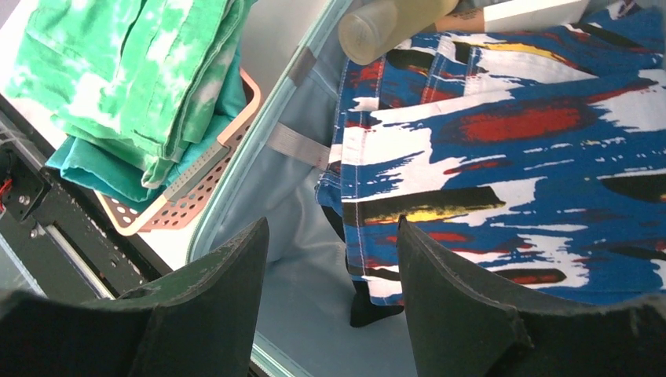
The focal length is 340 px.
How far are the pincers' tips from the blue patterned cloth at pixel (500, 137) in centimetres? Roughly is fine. 19 centimeters
